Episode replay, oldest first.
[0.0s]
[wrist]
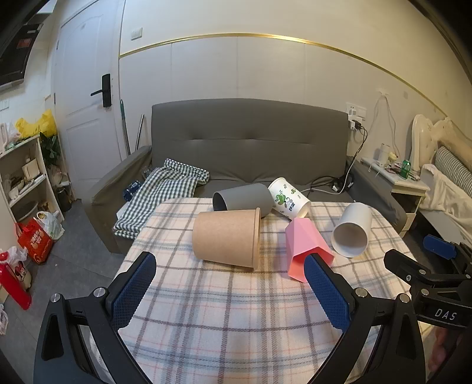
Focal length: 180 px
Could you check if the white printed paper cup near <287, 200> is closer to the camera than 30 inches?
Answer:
yep
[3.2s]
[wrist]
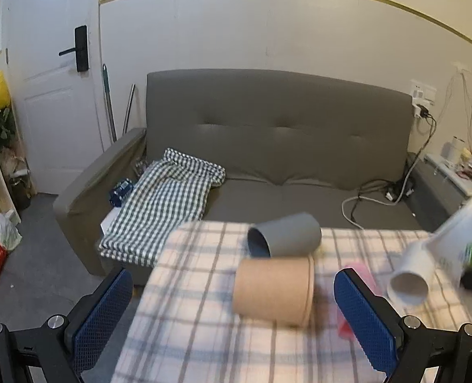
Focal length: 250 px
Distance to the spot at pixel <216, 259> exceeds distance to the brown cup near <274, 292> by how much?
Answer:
approximately 5.1 inches
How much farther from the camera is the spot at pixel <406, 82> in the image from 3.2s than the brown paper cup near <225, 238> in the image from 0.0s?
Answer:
24.7 inches
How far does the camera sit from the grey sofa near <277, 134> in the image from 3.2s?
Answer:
approximately 36.9 inches
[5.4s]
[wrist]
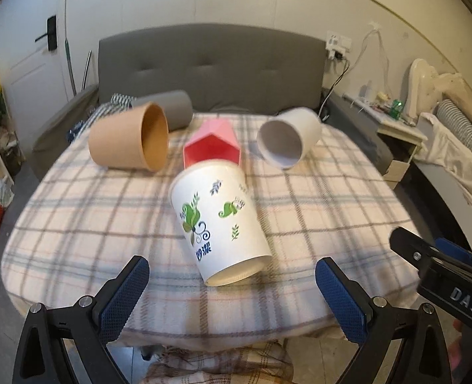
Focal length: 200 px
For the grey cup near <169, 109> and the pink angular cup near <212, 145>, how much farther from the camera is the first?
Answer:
approximately 3.5 inches
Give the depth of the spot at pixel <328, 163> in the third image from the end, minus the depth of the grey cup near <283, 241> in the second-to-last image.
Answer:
22.6 inches
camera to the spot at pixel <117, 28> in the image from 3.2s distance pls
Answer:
approximately 34.2 inches
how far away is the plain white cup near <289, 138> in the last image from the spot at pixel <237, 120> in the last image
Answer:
approximately 6.0 inches
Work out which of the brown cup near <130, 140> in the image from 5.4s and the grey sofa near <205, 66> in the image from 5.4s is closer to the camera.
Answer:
the brown cup
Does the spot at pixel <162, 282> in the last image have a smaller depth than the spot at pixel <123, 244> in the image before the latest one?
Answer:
yep
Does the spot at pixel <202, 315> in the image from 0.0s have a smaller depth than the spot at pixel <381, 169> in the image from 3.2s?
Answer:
yep
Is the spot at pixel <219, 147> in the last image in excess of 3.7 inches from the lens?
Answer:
yep
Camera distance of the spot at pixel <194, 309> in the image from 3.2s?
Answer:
approximately 11.6 inches
